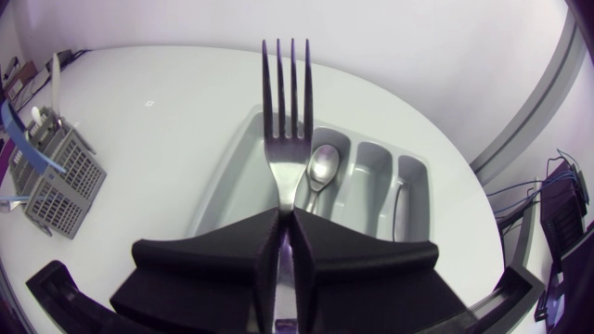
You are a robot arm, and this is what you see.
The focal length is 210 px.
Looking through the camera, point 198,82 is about 416 millimeters away.
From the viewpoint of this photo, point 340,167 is 290 millimeters away.
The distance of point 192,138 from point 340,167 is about 239 millimeters.
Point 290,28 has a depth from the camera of 460 millimeters.
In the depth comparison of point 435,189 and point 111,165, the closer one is point 111,165.
